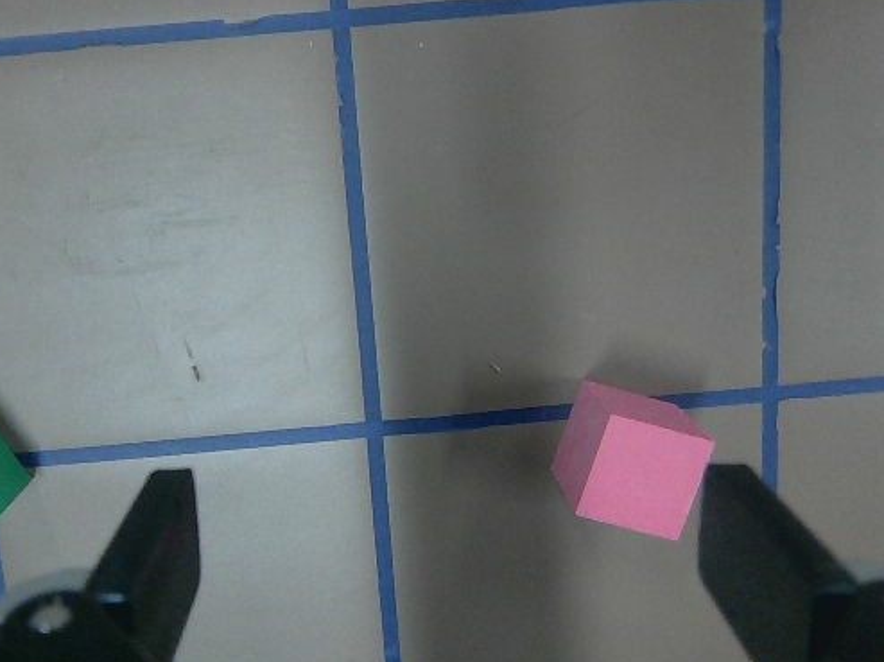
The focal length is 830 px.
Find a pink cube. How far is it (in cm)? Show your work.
Pixel: (633, 452)
Opposite edges: (610, 523), (652, 399)
Size in pixels = sqrt((652 - 610)**2 + (523 - 399)**2) = 131 px
True size ~ 7.6 cm
Depth = focal length * true size / size in pixels = 830 * 7.6 / 131 = 48.2 cm
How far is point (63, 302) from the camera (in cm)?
48.7
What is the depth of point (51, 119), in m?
0.470
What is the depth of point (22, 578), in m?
0.516
